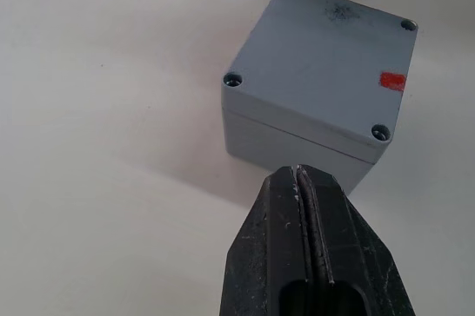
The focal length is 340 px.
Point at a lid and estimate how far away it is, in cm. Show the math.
Position in the image: (324, 70)
Edge pixels: (245, 43), (401, 95)
Apparent size = sqrt((401 - 245)**2 + (95 - 43)**2) = 164 px
Real size ~ 6.8 cm
Distance from the camera = focal length * real size / apparent size = 340 * 6.8 / 164 = 14.1 cm
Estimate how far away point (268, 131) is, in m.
0.146
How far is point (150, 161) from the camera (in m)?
0.173
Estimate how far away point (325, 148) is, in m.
0.142
